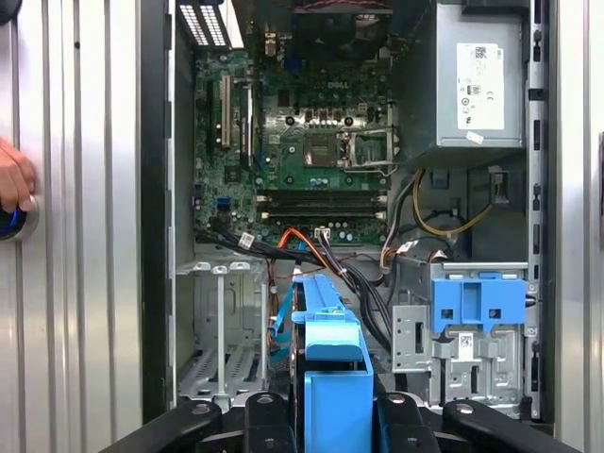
[request] Is the surface at 534,59 nearer the camera than the disk at 330,359, or is it the reverse? Return JSON.
[reply] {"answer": "disk at 330,359"}
[request] Which of the empty metal drive cage at 222,330 and the surface at 92,105 is at the front, depth-wise? Return JSON.
[reply] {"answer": "empty metal drive cage at 222,330"}
[request] Range to the surface at 112,219? Give it in millimeters. Return JSON.
[reply] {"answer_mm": 489}
[request] Give me the range from the camera to the surface at 108,219. Give it in millimeters. Return JSON.
[reply] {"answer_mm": 488}
[request] Let me check the distance from the disk at 330,359 to the empty metal drive cage at 222,330. Give it in millimeters. Return JSON.
[reply] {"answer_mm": 237}
[request] Is the surface at 252,106 nearer than 190 millimeters to the camera or not? Return JSON.
[reply] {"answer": false}
[request] How far back from the lens is the surface at 405,119? Give it in millimeters. Return JSON.
[reply] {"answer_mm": 427}
